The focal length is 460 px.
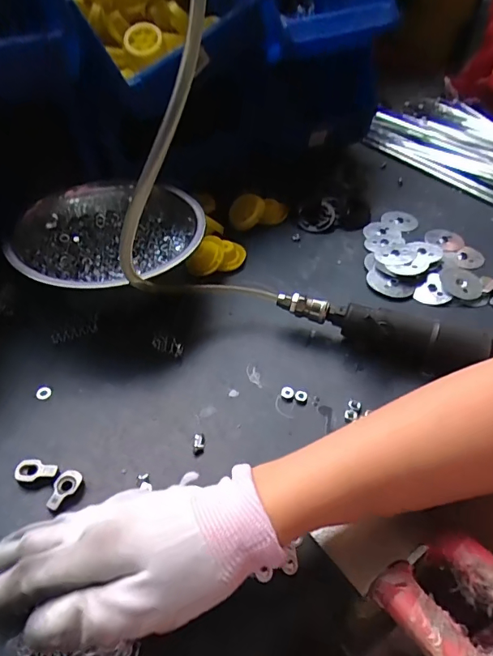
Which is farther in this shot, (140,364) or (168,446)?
(140,364)

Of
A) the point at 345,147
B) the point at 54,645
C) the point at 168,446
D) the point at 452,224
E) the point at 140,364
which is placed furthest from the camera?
the point at 345,147

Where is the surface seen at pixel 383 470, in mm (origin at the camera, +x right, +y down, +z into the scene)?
(78, 81, 260)

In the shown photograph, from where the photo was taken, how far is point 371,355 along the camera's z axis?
43.0cm

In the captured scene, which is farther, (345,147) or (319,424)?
(345,147)

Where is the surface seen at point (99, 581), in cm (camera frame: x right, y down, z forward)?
(-7.2, 12.4, 22.5)

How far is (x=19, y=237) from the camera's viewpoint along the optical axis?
16.57 inches

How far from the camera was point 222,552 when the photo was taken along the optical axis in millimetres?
232

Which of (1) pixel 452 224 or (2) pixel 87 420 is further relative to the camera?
(1) pixel 452 224

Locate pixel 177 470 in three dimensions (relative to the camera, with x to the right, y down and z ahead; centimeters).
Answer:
(-5.1, 10.7, 34.5)

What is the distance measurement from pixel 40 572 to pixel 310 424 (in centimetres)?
22.1

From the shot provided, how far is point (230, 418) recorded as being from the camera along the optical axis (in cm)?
38.2

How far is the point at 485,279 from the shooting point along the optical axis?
0.499 m

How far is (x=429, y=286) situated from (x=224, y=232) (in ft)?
0.783

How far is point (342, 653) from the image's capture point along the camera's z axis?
1.189 feet

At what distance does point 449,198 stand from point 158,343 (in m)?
0.476

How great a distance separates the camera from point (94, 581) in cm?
22.5

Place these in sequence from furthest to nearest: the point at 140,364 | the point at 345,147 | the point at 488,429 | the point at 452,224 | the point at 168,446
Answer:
the point at 345,147 > the point at 452,224 > the point at 140,364 > the point at 168,446 > the point at 488,429

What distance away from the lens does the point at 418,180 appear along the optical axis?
688 millimetres

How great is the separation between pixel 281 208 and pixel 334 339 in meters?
0.219

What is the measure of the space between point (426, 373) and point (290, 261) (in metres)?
0.205

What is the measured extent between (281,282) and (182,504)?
314mm

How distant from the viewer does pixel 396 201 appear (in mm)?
623
